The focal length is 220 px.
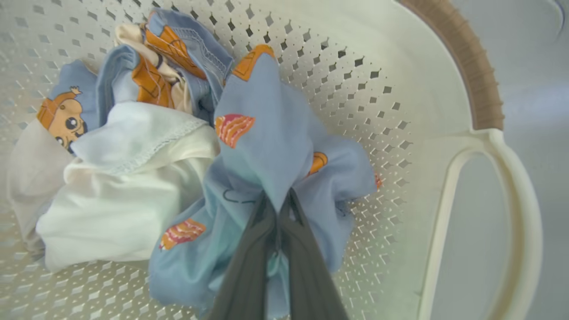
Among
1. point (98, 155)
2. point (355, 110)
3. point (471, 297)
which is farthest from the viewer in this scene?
point (471, 297)

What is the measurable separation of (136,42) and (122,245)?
0.116m

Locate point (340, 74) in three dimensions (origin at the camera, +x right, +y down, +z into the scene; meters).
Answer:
(0.033, -0.049, 0.130)

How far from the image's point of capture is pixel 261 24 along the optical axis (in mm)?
119

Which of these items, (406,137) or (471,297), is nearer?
(406,137)

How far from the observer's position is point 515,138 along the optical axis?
268 millimetres

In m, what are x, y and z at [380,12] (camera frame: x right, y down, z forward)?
(0.042, -0.064, 0.094)

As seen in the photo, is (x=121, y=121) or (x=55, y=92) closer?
(x=121, y=121)

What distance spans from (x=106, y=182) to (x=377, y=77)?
0.519 ft

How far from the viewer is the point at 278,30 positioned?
11.9 cm

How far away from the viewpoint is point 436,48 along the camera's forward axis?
0.093 m

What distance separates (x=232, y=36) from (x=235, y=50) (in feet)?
0.033

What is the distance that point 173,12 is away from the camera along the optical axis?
11.7cm

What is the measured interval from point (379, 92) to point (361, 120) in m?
0.024

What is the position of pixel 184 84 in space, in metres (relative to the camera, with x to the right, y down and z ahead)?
(-0.061, -0.044, 0.132)

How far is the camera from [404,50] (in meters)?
0.101

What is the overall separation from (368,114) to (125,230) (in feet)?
0.505

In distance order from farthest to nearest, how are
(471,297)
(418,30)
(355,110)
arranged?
(471,297) > (355,110) > (418,30)

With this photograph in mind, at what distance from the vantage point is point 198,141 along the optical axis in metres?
0.128

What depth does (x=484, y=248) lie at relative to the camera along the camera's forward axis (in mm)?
243

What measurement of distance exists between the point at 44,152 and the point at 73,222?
82 millimetres

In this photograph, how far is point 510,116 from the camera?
269mm
